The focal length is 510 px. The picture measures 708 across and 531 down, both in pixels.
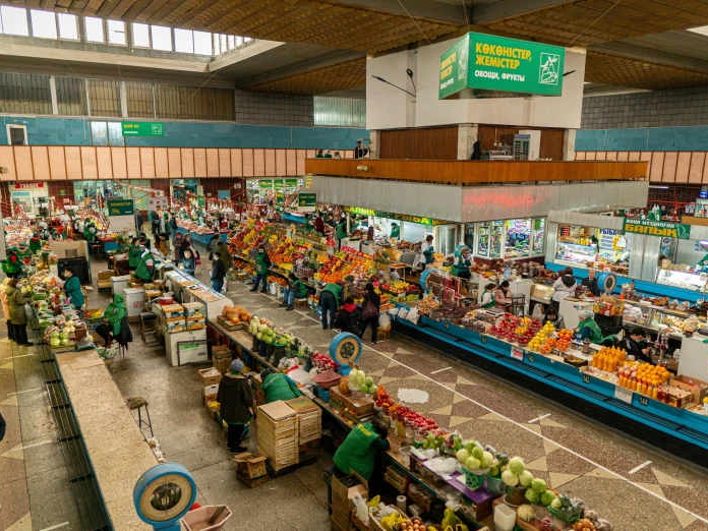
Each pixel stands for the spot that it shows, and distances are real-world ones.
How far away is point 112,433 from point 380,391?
3.49 m

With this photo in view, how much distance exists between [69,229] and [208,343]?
46.1 feet

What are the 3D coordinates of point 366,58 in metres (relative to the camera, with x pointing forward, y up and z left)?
(18.21, 7.46, -0.46)

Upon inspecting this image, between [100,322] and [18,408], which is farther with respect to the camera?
[100,322]

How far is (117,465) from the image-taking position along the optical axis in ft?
18.3

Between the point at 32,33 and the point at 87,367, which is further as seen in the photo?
the point at 32,33

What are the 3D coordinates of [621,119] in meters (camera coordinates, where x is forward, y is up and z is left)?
(26.21, 7.65, -14.00)

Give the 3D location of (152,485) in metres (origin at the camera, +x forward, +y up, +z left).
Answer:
(3.98, -1.72, 1.57)

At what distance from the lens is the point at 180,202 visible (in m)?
27.0

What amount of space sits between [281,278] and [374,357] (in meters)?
6.05

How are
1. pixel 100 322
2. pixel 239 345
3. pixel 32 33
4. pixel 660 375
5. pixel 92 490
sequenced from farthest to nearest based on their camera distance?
pixel 32 33 → pixel 100 322 → pixel 239 345 → pixel 660 375 → pixel 92 490

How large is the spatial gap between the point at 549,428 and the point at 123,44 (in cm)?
2466

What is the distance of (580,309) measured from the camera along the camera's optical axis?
37.3ft

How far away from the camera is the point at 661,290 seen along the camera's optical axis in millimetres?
14438

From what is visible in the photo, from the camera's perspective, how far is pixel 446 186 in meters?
13.4

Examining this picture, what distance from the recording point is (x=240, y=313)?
35.4ft

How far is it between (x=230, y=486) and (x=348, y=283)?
7552mm

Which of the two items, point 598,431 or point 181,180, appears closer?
point 598,431

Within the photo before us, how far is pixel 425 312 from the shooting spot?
39.9 feet

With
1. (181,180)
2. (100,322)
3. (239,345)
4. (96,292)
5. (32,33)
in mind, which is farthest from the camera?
(181,180)

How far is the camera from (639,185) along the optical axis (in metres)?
16.8

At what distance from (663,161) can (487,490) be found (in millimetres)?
23785

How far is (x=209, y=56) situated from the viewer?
26.0 metres
